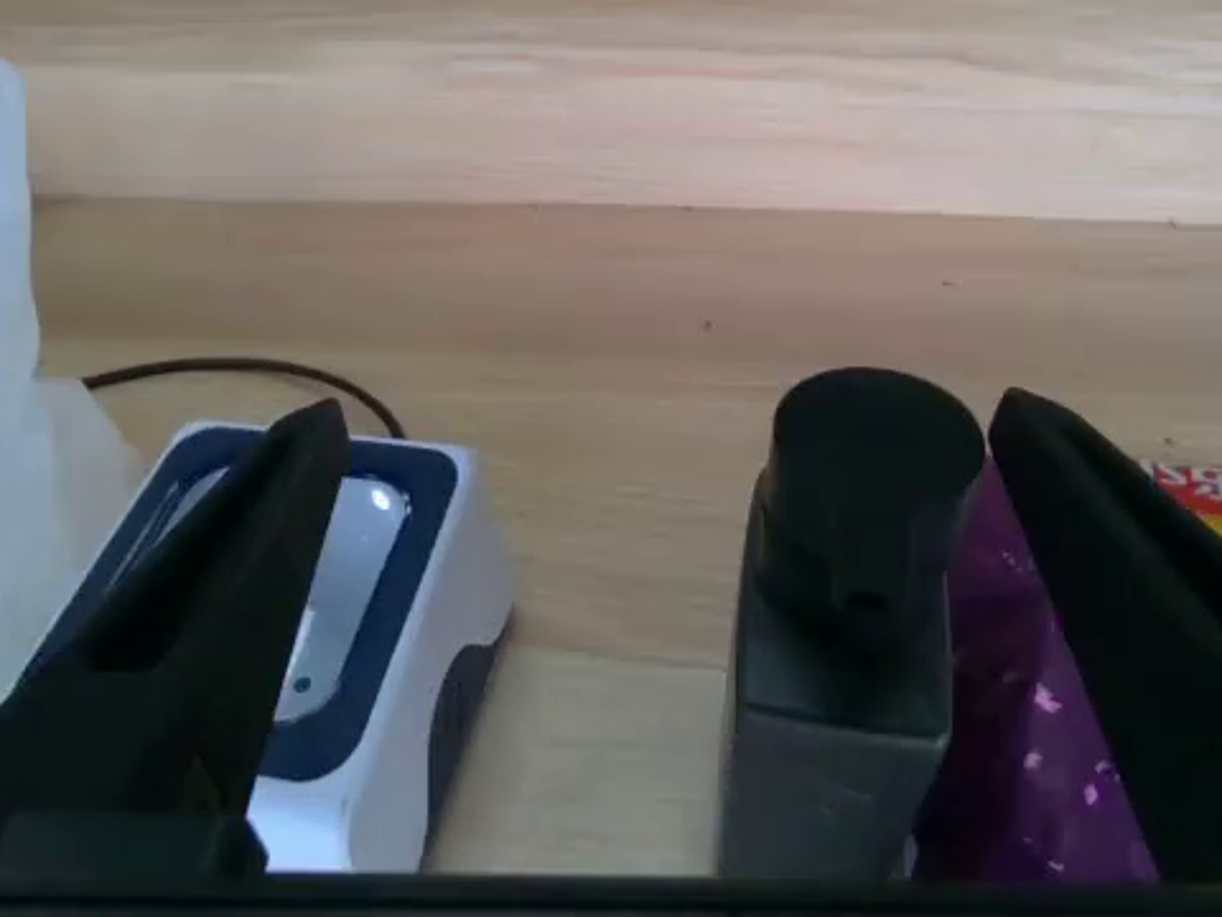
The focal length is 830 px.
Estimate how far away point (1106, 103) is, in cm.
38.3
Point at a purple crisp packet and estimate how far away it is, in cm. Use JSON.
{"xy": [1027, 813], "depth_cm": 16.8}
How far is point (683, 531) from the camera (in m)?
0.309
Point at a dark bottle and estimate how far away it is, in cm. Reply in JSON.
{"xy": [838, 666], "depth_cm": 14.6}
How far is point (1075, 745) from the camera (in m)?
0.175
